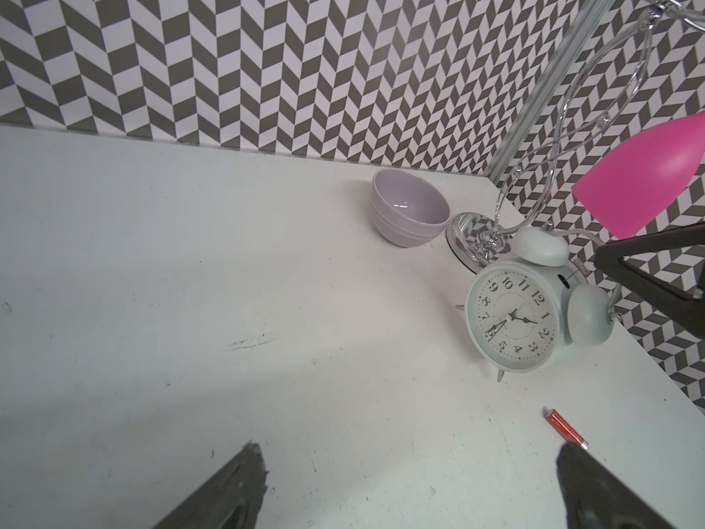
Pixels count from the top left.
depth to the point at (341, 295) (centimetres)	34
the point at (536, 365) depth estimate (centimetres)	25
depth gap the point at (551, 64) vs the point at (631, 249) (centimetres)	43
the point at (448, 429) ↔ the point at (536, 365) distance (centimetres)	10
